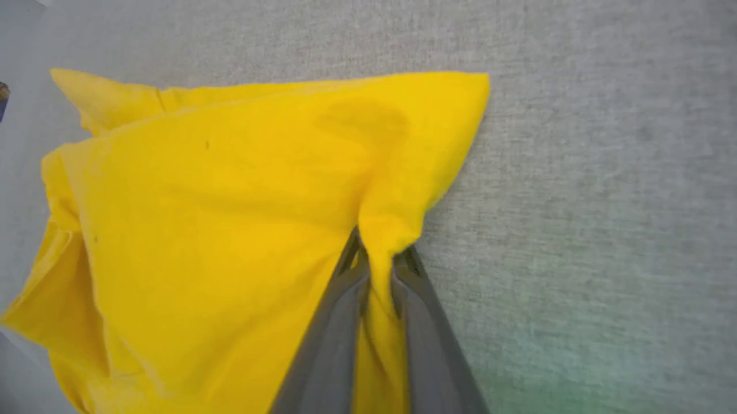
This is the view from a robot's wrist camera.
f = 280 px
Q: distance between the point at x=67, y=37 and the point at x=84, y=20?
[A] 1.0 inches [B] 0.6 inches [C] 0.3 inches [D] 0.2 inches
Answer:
[A] 1.0 inches
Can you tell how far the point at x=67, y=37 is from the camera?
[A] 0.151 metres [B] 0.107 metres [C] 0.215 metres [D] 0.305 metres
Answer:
[C] 0.215 metres
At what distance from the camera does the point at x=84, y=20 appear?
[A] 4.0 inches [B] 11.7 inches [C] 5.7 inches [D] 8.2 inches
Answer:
[D] 8.2 inches
